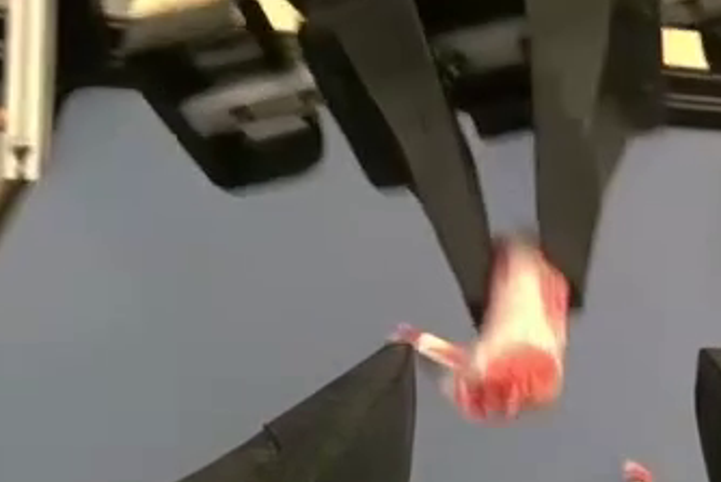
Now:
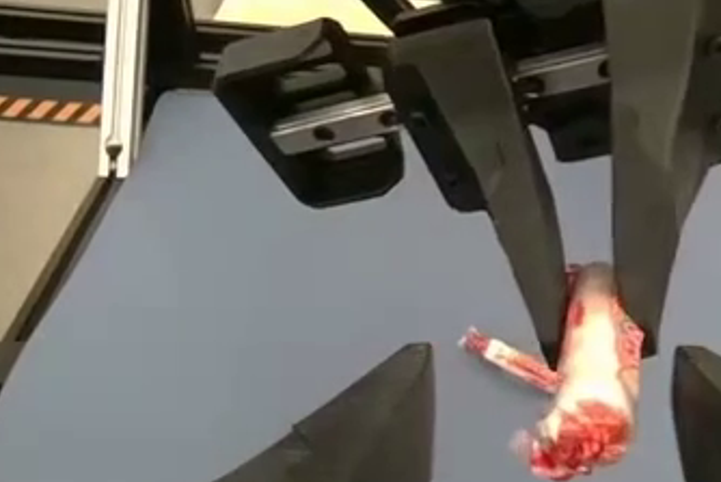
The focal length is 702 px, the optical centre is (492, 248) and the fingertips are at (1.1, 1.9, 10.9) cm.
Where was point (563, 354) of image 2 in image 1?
[490, 308]
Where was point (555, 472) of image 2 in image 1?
[485, 416]
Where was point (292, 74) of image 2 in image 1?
[207, 50]
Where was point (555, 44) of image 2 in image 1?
[475, 19]
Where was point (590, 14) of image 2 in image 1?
out of view
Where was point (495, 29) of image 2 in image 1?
out of view
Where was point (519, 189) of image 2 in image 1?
[442, 156]
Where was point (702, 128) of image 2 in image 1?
[621, 95]
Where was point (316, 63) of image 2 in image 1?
[232, 41]
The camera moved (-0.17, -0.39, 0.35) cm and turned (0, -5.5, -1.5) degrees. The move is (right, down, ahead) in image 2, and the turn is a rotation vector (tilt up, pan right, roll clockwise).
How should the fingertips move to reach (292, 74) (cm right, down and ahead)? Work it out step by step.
In image 1: (207, 50)
Lens distortion: small, but the parallax is too slight for a reliable depth
Depth ≈ 18.5 cm
Right of the camera = (x − centre x) × depth ÷ focal length = (292 − 492) × 18.5 ÷ 702 = -5.3 cm
Down from the camera = (y − centre y) × depth ÷ focal length = (74 − 248) × 18.5 ÷ 702 = -4.6 cm
Offset = (right, down, depth) − fingertips = (-5.3, -4.6, 18.5) − (1.1, 1.9, 10.9) = (-6.4, -6.5, 7.6) cm
Between the fingers? no
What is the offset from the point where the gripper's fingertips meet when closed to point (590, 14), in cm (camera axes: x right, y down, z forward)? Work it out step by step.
In image 1: out of view, so can't triangulate
Depth ≈ 17.4 cm
Right of the camera = (x − centre x) × depth ÷ focal length = (590 − 492) × 17.4 ÷ 702 = 2.4 cm
Down from the camera = (y − centre y) × depth ÷ focal length = (14 − 248) × 17.4 ÷ 702 = -5.8 cm
Offset = (right, down, depth) − fingertips = (2.4, -5.8, 17.4) − (1.1, 1.9, 10.9) = (1.3, -7.7, 6.5) cm
Between the fingers? no
